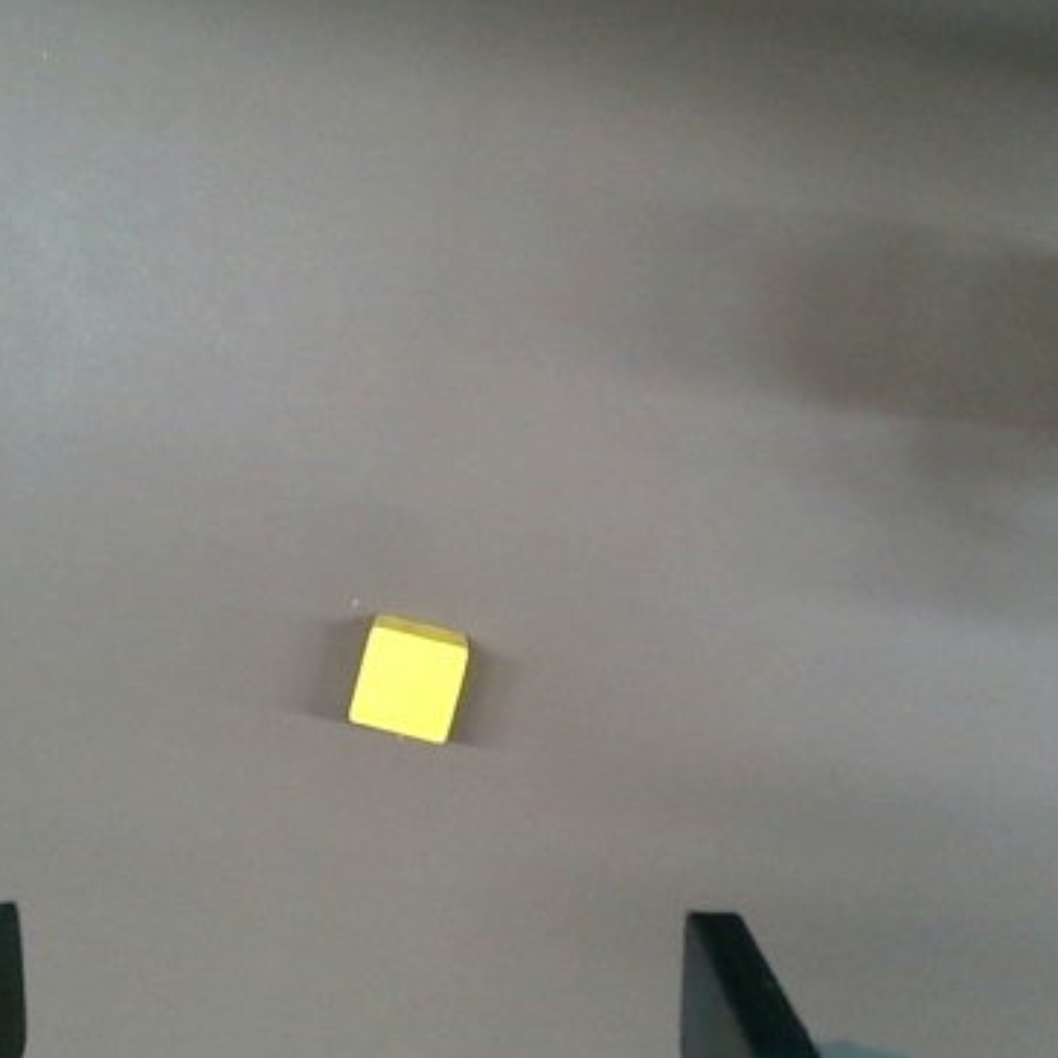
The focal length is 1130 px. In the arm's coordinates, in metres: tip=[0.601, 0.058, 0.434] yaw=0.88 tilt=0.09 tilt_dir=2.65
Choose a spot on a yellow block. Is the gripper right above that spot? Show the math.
Yellow block: pixel (414, 664)
Where the gripper would land: (424, 630)
Offset right in the image ≈ -0.004 m
Offset up in the image ≈ -0.014 m
Image right, in the arm's axes = (cos(yaw), sin(yaw)) = (cos(0.88), sin(0.88)) = (0.637, 0.771)
Image up, in the arm's axes = (-sin(yaw), cos(yaw)) = (-0.771, 0.637)
Move = offset right · image right + offset up · image up = -0.004 · (0.637, 0.771) + (-0.014) · (-0.771, 0.637) = (0.008, -0.012) m
New position = tip + move = (0.601, 0.058) + (0.008, -0.012) = (0.609, 0.046) m
Length of the move = √(0.008² + (-0.012)²) = 0.014 m
Lined up (within 0.02 m)? 0.014 < 0.02, so yes
